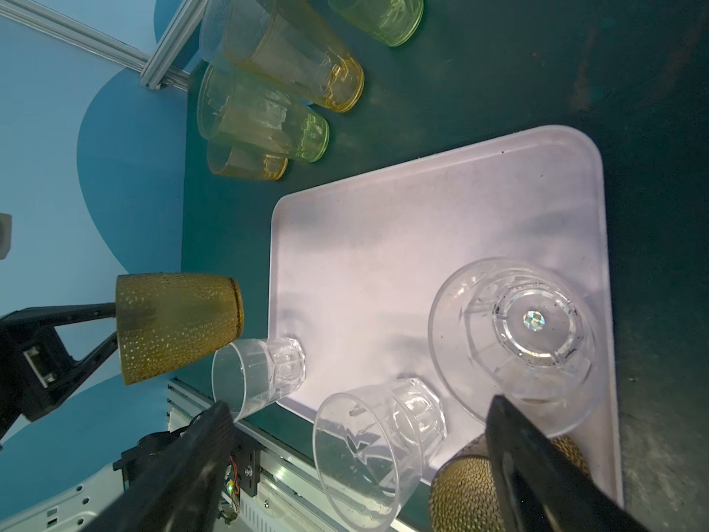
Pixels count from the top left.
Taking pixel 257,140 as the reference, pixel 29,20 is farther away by twenty-three centimetres.
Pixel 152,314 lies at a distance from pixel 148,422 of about sixty-seven centimetres.
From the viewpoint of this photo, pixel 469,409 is seventeen centimetres away.
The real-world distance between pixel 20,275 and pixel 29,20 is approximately forty-seven centimetres.
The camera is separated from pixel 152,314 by twenty-one centimetres.
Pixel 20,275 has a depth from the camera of fifty-six centimetres.
